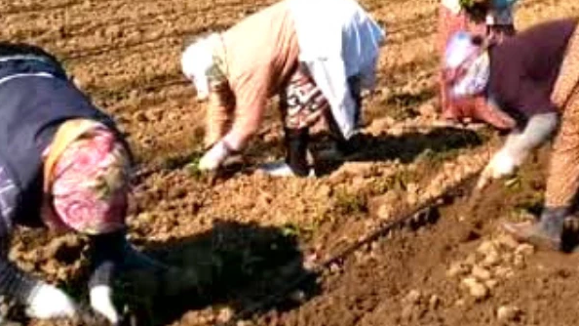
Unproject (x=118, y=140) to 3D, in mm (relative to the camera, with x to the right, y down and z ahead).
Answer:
(-472, -64, 3100)

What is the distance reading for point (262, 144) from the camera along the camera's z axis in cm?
582

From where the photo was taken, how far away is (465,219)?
4899 millimetres

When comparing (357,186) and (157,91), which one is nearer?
(357,186)

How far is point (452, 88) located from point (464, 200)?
0.94 meters

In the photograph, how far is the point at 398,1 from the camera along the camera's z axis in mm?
11259

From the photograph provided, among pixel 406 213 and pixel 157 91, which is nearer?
pixel 406 213

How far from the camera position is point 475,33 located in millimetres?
5336

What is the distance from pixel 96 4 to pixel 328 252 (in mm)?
6273

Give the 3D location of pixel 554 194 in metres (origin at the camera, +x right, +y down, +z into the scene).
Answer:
(1.03, 0.12, 4.30)

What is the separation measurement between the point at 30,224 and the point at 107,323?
1.26 ft

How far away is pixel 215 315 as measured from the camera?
3888 mm

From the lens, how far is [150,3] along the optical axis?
10.4 m

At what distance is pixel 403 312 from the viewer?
3.95m

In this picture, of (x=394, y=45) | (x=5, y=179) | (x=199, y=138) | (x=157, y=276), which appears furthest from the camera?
(x=394, y=45)

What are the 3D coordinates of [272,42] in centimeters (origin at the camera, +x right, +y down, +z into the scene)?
(-7, -50, 462)

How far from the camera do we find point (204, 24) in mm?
9340

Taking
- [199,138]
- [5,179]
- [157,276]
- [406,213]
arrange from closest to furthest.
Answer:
[5,179]
[157,276]
[406,213]
[199,138]

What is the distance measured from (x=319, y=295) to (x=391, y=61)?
4.32 m

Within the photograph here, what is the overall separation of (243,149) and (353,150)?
572 mm

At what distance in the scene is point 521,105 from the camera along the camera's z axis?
4.16m

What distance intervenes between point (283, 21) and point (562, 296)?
1.59 m

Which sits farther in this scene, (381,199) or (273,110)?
(273,110)
